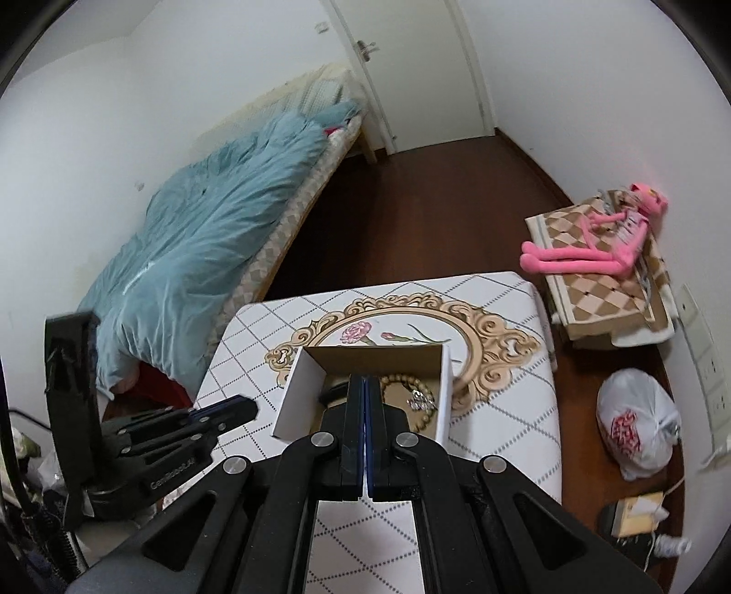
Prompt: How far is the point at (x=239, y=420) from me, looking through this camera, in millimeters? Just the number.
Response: 182

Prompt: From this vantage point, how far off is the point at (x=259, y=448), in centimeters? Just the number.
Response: 34

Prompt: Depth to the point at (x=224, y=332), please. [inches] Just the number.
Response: 23

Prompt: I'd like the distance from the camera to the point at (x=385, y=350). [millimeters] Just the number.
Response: 307

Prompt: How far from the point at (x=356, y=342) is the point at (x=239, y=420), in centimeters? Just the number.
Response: 24

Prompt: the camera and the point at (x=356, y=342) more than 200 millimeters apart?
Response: yes

